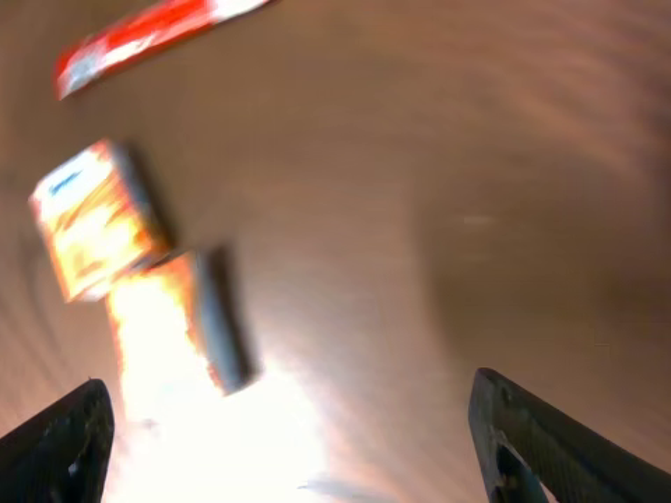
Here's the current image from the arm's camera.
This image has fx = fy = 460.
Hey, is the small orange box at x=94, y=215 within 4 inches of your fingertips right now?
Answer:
No
